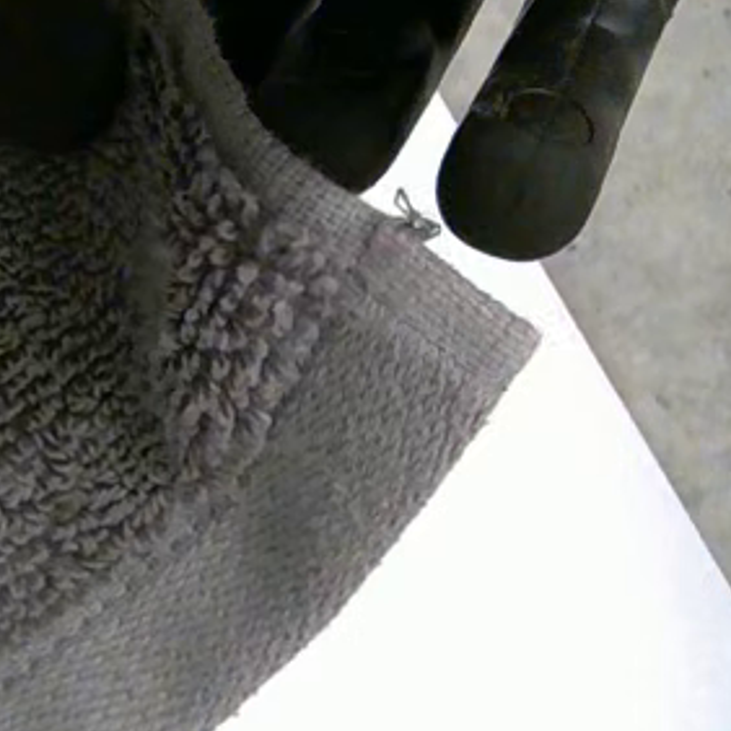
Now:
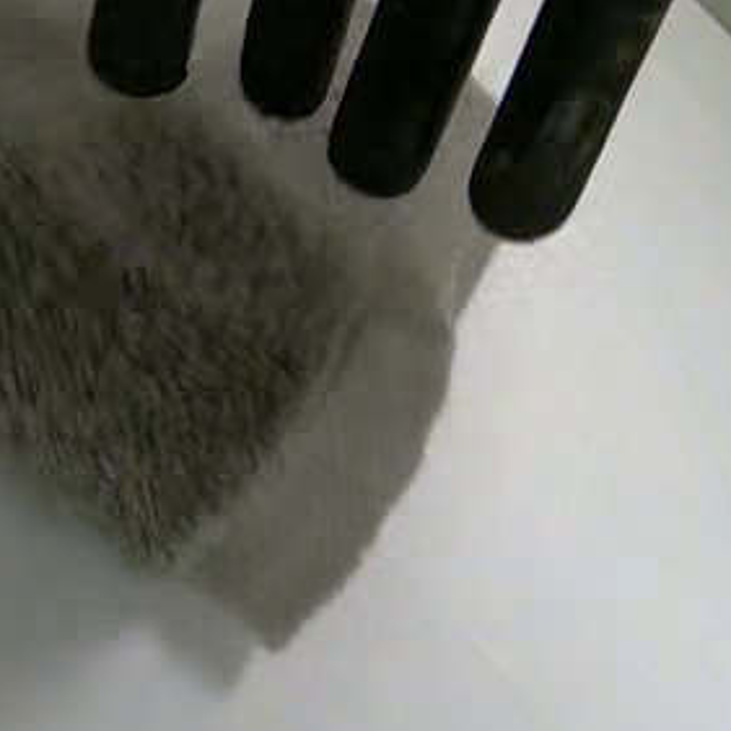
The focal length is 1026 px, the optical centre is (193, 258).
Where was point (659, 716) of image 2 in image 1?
out of view
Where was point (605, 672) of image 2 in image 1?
out of view
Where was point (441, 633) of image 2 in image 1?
out of view
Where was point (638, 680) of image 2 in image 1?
out of view
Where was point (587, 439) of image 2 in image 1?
out of view
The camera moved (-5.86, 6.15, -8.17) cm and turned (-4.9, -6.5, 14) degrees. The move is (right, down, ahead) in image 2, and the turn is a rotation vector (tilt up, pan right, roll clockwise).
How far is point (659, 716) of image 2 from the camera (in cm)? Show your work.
Match in image 1: out of view, so can't triangulate
Estimated depth ≈ 23.5 cm
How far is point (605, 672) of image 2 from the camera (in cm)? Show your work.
Match in image 1: out of view, so can't triangulate
Estimated depth ≈ 23.3 cm
